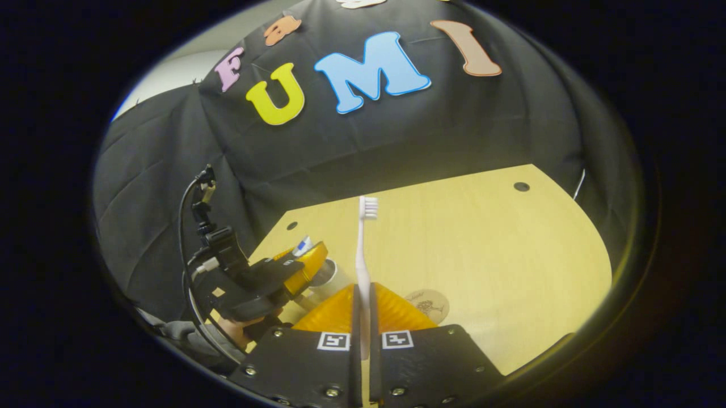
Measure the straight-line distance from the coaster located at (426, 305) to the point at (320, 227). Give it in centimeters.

Somewhere around 51.0 centimeters.

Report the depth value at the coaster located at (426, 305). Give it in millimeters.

That's 248 millimeters.

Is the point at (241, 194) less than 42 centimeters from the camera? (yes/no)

No

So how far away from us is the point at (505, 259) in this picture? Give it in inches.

Close to 11.0 inches.

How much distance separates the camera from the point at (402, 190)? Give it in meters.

Roughly 0.692 meters from the viewpoint.

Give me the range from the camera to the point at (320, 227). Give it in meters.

About 0.672 meters from the camera.

